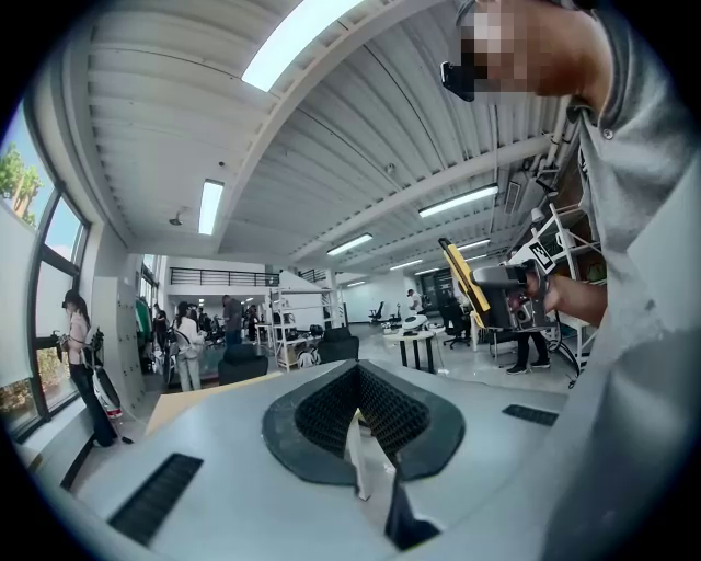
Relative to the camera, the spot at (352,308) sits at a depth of 605.5 cm.
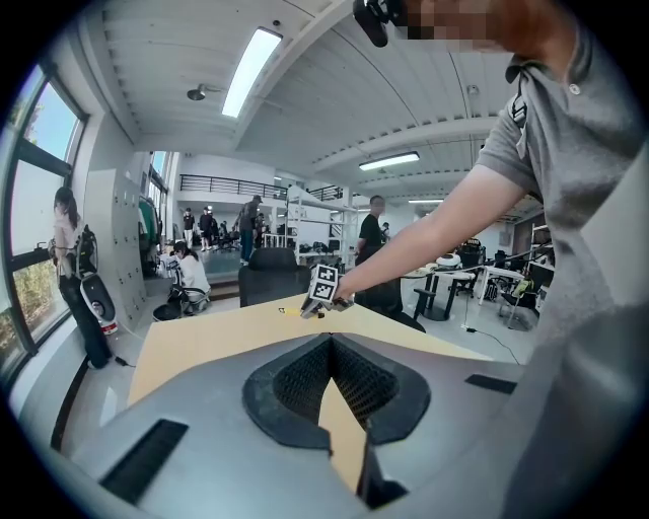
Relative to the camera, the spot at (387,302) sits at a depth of 150.7 cm.
